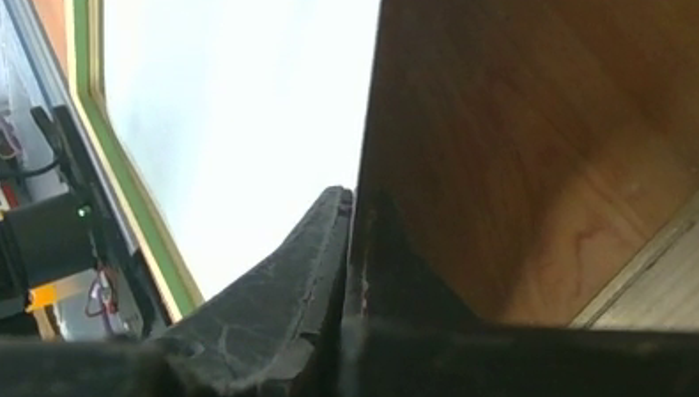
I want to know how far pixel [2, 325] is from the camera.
approx. 22.1 inches
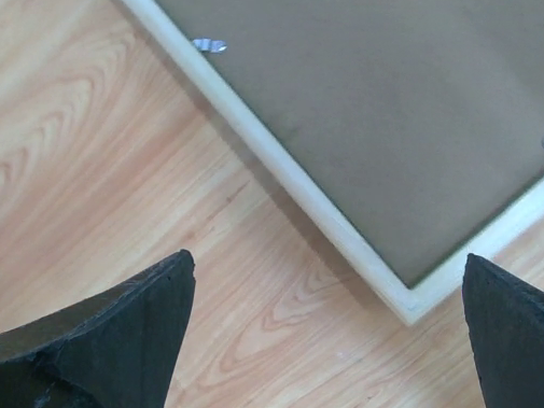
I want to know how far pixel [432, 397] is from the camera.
approx. 12.2 inches
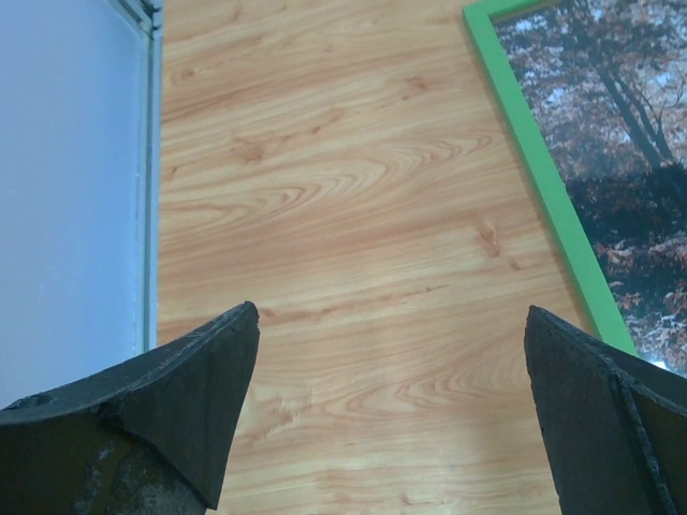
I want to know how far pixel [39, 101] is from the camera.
approx. 18.3 inches
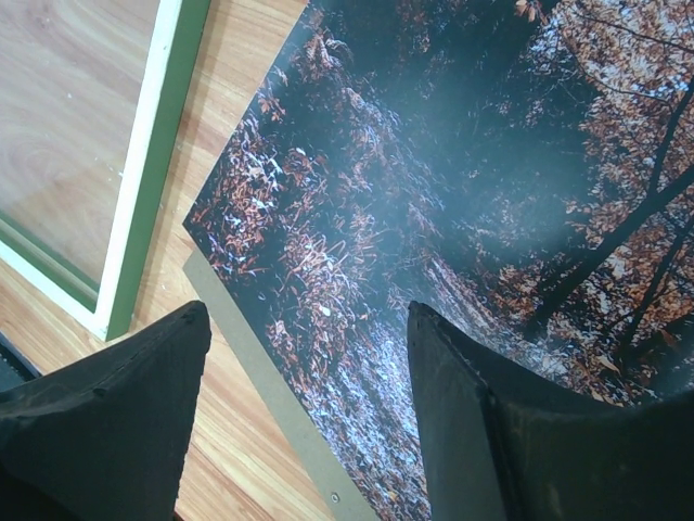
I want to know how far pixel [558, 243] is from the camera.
approx. 6.8 inches
